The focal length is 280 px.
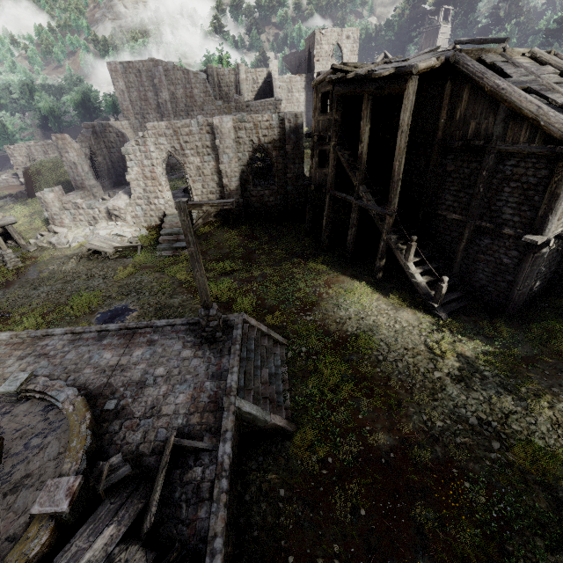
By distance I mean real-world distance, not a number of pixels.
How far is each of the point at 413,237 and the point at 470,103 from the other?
5517mm

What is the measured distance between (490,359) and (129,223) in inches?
977

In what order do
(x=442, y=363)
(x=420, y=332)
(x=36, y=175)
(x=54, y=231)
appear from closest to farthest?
1. (x=442, y=363)
2. (x=420, y=332)
3. (x=54, y=231)
4. (x=36, y=175)

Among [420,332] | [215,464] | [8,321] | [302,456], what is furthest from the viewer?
[8,321]

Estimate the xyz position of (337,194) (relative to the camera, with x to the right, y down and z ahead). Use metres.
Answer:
(3.20, -4.96, 16.12)

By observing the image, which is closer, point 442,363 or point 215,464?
point 215,464

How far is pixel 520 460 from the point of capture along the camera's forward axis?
7.32m

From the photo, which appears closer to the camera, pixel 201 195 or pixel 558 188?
pixel 558 188

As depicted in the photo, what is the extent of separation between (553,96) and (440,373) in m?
10.9

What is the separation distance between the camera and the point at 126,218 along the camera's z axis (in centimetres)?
2262

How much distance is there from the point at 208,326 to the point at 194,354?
3.26 ft

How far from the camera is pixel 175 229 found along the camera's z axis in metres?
21.2

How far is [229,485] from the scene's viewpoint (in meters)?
5.96

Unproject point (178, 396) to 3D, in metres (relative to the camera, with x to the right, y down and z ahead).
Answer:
(-2.92, 3.25, 7.96)

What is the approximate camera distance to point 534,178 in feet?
32.6

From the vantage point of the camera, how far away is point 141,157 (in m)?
20.8

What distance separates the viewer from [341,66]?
12.5 m

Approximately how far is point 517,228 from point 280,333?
33.3 feet

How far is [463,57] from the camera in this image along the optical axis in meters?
10.8

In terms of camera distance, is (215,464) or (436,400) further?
(436,400)

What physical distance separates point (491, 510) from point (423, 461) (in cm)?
158

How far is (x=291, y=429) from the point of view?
27.3 feet

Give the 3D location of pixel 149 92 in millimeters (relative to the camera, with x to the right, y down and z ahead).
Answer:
(-16352, -23461, 35000)
